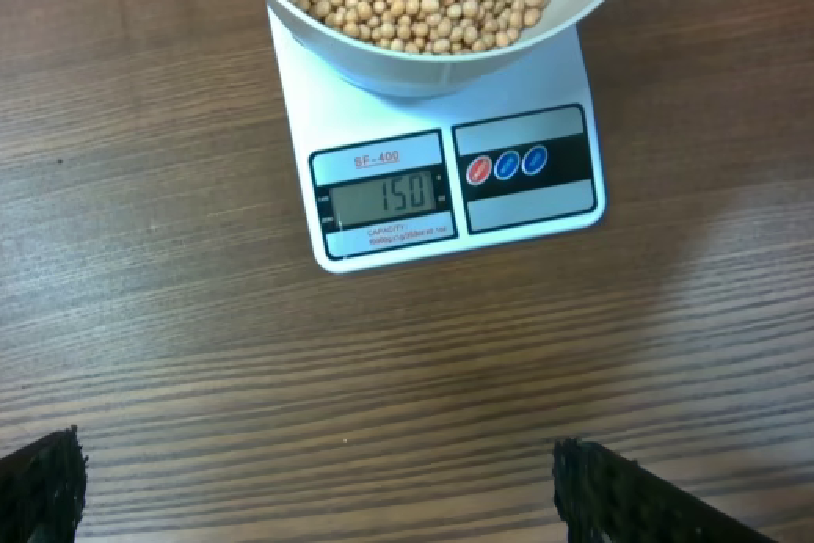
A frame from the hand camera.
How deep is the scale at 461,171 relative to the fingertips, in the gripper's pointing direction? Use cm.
Still 18.4 cm.
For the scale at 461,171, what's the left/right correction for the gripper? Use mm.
Should be 65 mm right.
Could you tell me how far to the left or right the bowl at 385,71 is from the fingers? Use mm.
That's 20 mm right.
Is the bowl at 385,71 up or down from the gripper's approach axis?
Move up.
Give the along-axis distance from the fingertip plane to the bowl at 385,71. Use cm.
I'd say 13.6 cm.
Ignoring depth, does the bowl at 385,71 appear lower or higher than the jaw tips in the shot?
In the shot, the bowl at 385,71 appears higher than the jaw tips.
